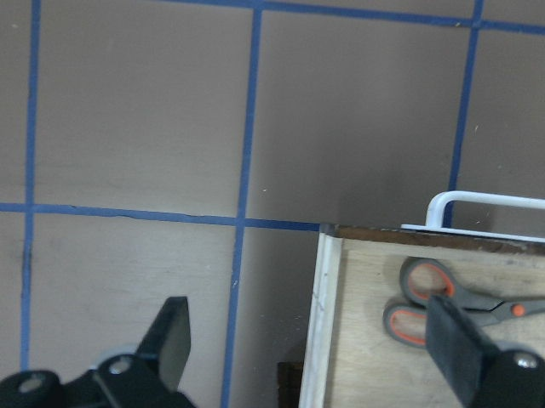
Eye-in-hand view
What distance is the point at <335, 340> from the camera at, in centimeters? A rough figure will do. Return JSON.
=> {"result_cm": 34}
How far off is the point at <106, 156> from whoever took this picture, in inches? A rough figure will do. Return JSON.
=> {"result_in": 17}
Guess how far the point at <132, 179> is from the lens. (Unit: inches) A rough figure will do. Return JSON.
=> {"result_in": 17}
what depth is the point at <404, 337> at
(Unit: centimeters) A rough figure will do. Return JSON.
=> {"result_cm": 34}
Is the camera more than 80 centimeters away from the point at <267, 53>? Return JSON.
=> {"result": false}
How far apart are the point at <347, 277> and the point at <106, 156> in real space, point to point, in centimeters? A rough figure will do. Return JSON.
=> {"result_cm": 29}
